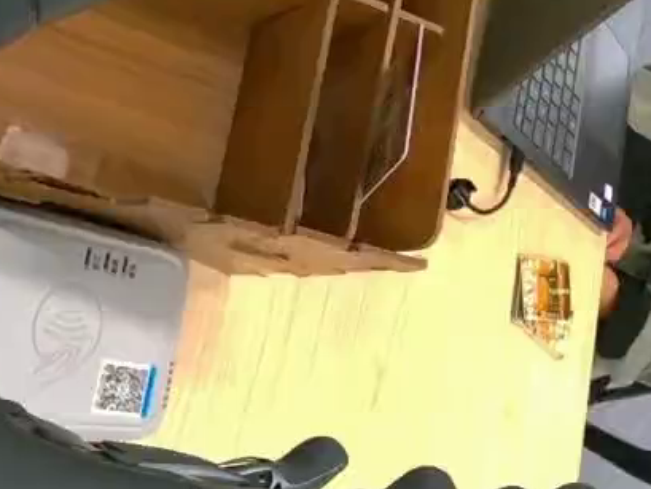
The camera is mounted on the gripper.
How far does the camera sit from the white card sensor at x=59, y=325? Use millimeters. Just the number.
280
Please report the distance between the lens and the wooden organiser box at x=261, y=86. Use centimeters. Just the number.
29.8
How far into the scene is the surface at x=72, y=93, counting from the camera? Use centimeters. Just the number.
28.1
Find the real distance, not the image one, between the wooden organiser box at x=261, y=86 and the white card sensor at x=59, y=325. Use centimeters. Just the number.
12.5
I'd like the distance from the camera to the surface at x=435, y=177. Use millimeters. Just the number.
277
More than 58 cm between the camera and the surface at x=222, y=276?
no
